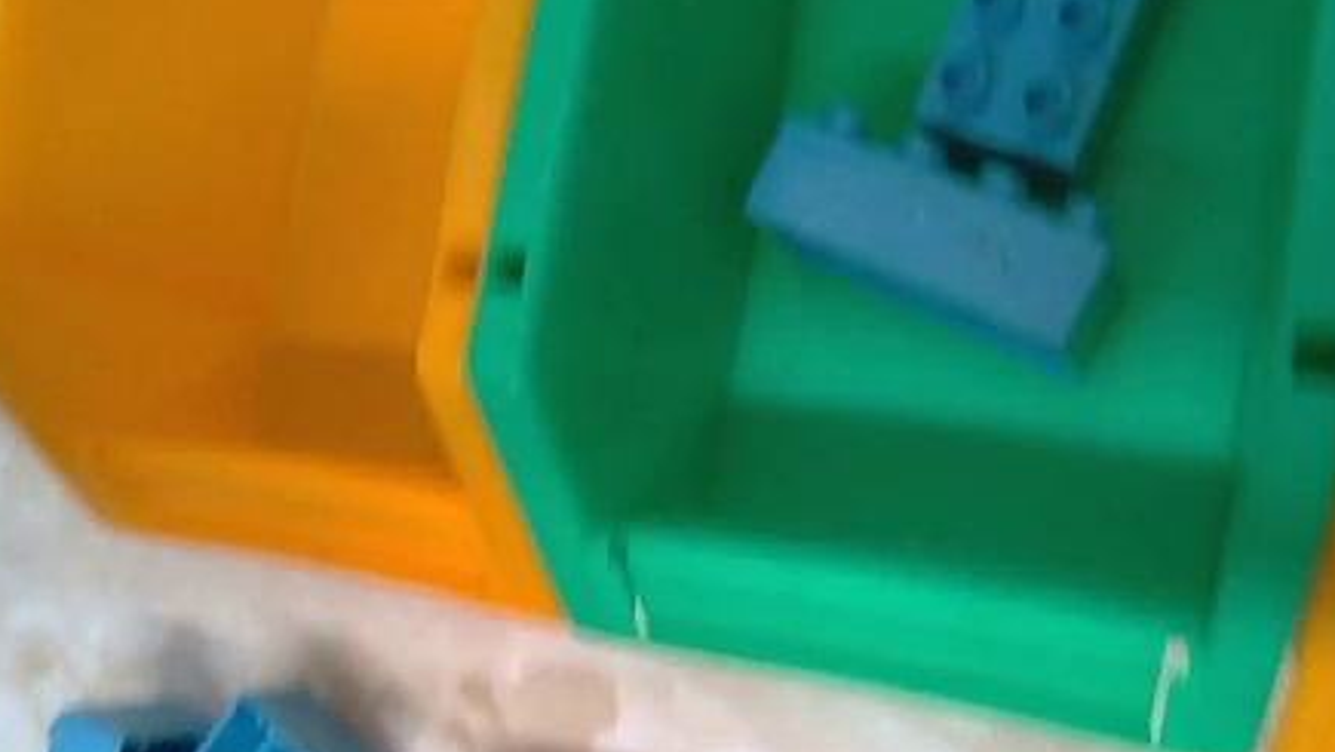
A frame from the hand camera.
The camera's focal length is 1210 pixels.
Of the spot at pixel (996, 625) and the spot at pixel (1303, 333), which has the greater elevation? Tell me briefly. The spot at pixel (1303, 333) is higher.
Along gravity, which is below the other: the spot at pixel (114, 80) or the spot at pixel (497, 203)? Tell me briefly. It's the spot at pixel (114, 80).
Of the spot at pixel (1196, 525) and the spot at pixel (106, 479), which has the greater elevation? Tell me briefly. The spot at pixel (106, 479) is higher.
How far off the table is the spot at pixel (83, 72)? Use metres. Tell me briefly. Its height is 0.061 m.
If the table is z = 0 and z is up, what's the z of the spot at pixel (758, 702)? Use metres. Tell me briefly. It's 0.000 m up.
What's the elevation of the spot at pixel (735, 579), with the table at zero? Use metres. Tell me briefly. It's 0.044 m up.
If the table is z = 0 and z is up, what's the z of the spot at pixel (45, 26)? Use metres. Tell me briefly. Its height is 0.070 m.
